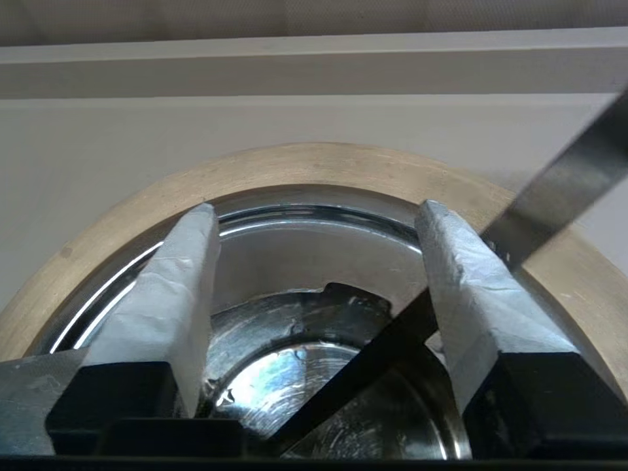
How far does the camera sit from the bronze flange at <319, 163>?
A) 15.5 cm B) 22.5 cm C) 10.6 cm
B

Is pixel <405, 129> at less than 50 cm from the camera?
A) Yes B) No
A

Find the depth of pixel <379, 284>.
A) 148.7 cm B) 19.2 cm C) 38.0 cm D) 75.1 cm
B

Taking 10 cm as the threshold, is pixel <338, 161> beyond it from the camera?
A) Yes B) No
A

Please determine whether pixel <112, 127> is closer to the camera than pixel <252, 210>.
A) Yes B) No
B

For the log: distance between the bronze flange at <319, 163> and pixel <437, 128>?
A) 7.1 cm B) 14.2 cm C) 3.5 cm D) 28.5 cm
A

Please compute the straight-line distance between pixel <294, 48> and pixel <379, 284>.
A) 8.8 cm B) 14.4 cm
B

Calculate the distance from pixel <252, 210> to pixel <405, 129>.
A) 36.3 cm B) 18.9 cm C) 9.9 cm D) 5.2 cm
C

